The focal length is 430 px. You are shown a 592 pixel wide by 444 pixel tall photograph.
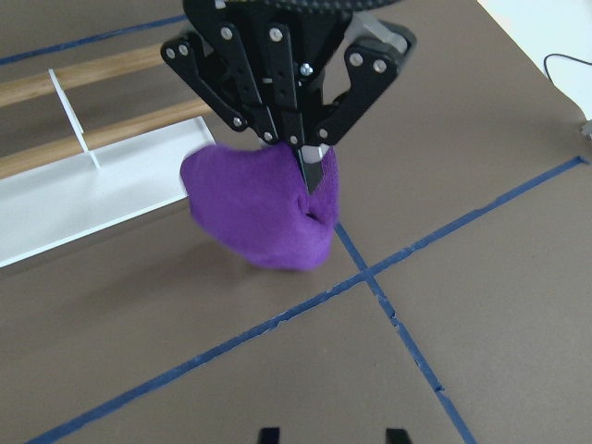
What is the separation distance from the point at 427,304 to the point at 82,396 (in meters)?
0.331

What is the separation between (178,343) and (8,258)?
0.585 ft

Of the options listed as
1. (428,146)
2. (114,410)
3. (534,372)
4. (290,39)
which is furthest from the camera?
(428,146)

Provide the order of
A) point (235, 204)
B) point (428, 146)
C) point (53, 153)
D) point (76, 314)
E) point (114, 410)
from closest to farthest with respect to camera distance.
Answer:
1. point (235, 204)
2. point (53, 153)
3. point (114, 410)
4. point (76, 314)
5. point (428, 146)

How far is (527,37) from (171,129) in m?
0.679

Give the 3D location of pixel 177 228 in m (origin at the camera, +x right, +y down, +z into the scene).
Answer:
(-0.121, 0.008, 0.433)

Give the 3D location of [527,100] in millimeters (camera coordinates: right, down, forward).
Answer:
(316, -165, 586)

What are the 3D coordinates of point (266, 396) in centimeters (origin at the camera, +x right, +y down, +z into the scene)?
(-2.7, 15.7, 38.1)

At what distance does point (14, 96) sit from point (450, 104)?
1.576ft

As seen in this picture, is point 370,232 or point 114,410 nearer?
point 114,410

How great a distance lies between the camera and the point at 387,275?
0.448 metres

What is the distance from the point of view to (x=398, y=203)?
1.591 ft

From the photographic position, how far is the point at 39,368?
36.2 centimetres

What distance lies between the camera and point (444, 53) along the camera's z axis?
0.598m

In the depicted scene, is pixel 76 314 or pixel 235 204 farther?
pixel 76 314

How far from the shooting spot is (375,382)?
0.401 m

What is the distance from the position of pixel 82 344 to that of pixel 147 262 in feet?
0.295

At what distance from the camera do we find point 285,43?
0.584 ft

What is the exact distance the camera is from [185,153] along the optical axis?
0.470 meters

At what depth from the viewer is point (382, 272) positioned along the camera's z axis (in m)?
0.448

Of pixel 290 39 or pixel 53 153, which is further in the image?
pixel 53 153

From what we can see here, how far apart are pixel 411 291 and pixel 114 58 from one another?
34.9cm

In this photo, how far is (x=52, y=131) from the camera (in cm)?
46.1
